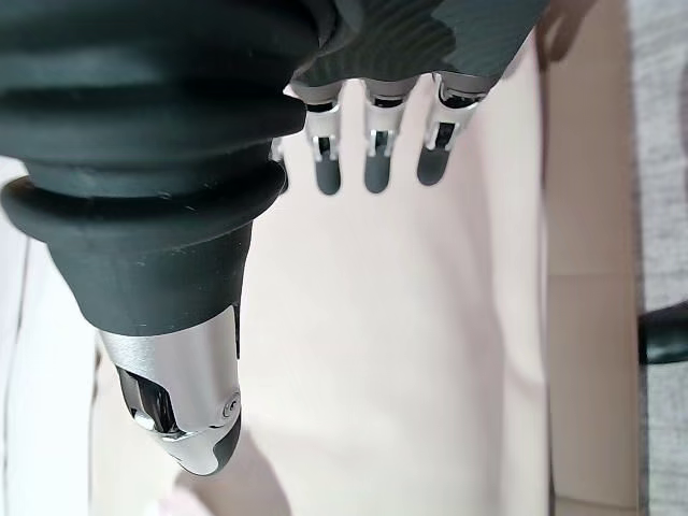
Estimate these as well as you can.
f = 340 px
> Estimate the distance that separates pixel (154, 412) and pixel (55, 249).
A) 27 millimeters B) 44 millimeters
B) 44 millimeters
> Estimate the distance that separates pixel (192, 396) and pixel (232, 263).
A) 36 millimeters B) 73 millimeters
A) 36 millimeters
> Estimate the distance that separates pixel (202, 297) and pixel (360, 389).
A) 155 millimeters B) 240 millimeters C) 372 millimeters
B) 240 millimeters
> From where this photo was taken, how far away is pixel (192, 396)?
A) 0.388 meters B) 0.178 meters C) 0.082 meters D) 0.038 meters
C) 0.082 meters
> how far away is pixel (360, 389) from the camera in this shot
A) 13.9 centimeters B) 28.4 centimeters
B) 28.4 centimeters
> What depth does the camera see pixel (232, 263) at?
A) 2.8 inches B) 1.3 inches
A) 2.8 inches
